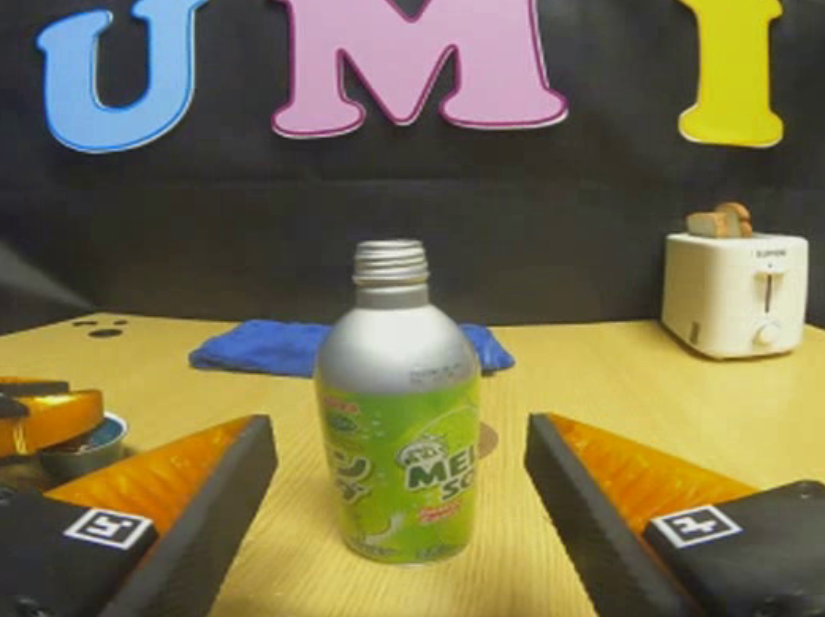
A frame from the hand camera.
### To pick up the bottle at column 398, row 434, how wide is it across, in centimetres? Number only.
6.1

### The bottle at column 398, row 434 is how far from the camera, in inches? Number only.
6.6

